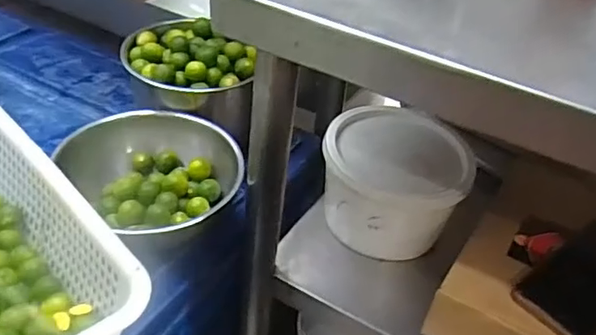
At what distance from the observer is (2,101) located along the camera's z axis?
2.561ft

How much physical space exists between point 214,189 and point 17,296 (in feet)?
0.703

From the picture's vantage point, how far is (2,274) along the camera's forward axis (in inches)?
19.99

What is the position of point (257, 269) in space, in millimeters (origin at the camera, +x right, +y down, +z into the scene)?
(-45, 112, 625)

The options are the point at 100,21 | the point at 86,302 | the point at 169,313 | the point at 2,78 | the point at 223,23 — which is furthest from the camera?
the point at 100,21

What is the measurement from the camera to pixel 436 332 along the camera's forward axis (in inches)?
22.22

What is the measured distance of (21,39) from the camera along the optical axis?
0.921 metres

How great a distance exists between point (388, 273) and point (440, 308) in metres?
0.165

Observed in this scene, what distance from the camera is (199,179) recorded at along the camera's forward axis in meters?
0.630

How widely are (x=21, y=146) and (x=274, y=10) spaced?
0.959ft

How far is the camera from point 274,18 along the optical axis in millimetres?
412

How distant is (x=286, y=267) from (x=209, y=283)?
90mm

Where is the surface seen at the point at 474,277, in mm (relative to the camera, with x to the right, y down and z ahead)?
(172, 107, 550)

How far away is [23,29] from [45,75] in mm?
153

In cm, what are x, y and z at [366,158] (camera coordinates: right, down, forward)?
(7.7, -1.1, 63.9)

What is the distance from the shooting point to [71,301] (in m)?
0.500

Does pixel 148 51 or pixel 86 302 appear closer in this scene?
pixel 86 302

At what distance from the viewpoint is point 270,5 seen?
0.405 m

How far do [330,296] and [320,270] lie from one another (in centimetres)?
3.7

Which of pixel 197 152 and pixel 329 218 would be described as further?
pixel 329 218

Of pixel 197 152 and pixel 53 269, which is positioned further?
pixel 197 152

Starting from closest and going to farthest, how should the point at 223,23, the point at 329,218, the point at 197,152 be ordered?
the point at 223,23 → the point at 197,152 → the point at 329,218

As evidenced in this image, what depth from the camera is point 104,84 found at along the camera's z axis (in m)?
0.827
